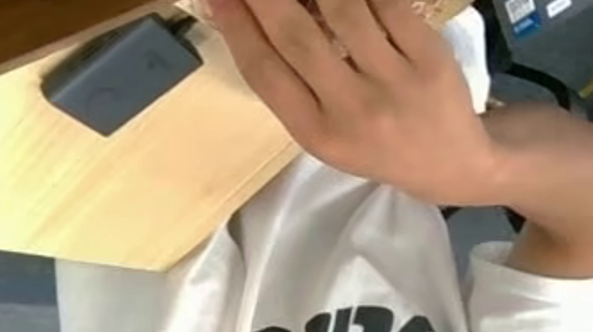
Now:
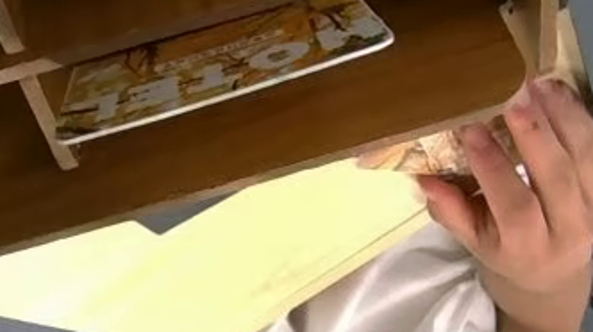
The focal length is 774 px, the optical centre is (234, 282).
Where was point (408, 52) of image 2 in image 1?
out of view
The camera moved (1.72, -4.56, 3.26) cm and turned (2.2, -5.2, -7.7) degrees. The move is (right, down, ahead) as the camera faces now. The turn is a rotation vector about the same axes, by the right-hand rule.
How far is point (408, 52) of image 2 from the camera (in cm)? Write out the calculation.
Same point in image 1: out of view, so can't triangulate
Depth ~ 17.0 cm
